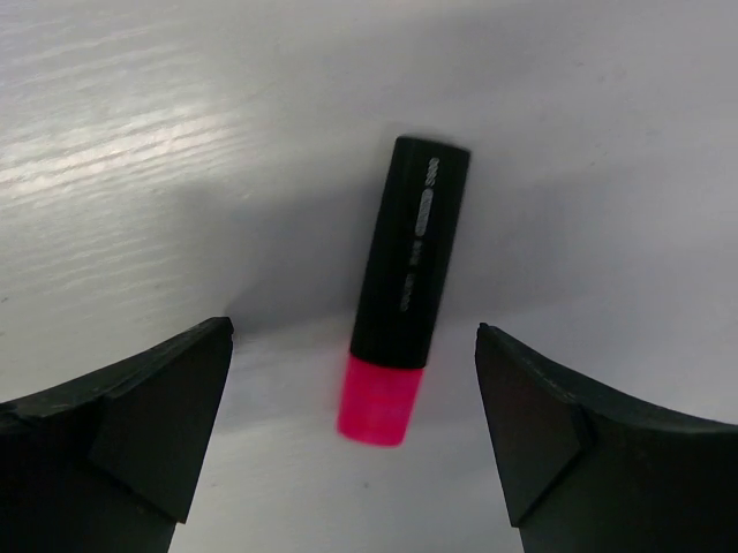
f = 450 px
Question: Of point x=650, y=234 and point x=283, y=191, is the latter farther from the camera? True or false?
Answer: False.

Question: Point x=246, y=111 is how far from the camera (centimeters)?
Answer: Maybe 13.2 cm.

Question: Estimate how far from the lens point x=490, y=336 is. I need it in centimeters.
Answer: Its depth is about 12.9 cm.

